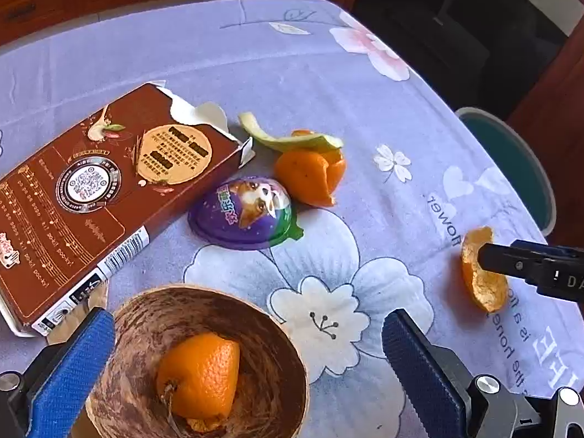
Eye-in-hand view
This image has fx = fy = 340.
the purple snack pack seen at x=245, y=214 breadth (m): 0.045
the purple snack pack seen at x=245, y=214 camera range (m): 0.203
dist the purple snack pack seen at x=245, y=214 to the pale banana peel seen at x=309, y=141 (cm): 6.5
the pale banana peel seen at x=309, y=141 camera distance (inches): 8.5
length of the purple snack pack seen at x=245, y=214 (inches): 2.5
